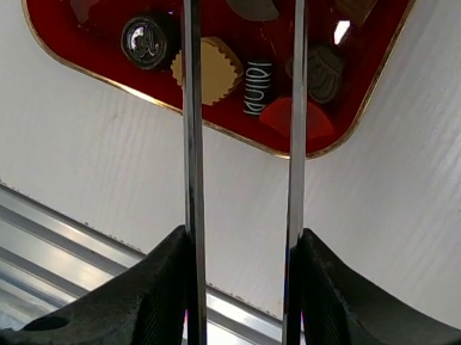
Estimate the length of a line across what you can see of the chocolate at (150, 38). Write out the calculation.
Actual size ~ 2.5 cm
Endpoints: (150, 13), (150, 69)
Size in the image = 69 - 13 = 56 px
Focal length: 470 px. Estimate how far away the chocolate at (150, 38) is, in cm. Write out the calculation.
Depth = focal length * actual size / size in the image = 470 * 2.5 / 56 = 21.0 cm
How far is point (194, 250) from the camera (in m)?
0.139
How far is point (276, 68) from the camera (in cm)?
21.4
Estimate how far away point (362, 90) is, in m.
0.196
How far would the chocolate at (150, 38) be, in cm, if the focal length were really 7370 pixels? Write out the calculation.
Depth = focal length * actual size / size in the image = 7370 * 2.5 / 56 = 329.0 cm
